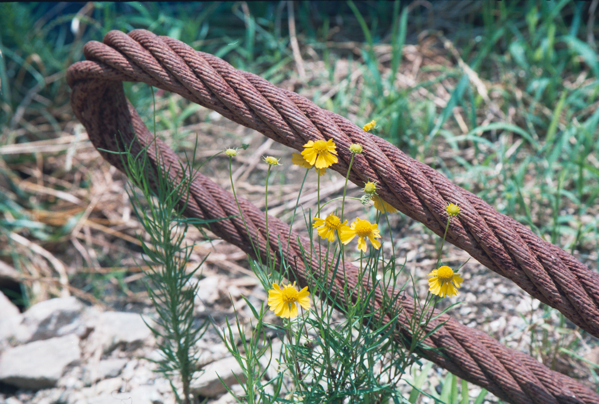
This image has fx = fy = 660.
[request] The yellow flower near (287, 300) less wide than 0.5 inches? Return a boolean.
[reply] false
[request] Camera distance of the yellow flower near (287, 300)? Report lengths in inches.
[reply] Around 15.6 inches.
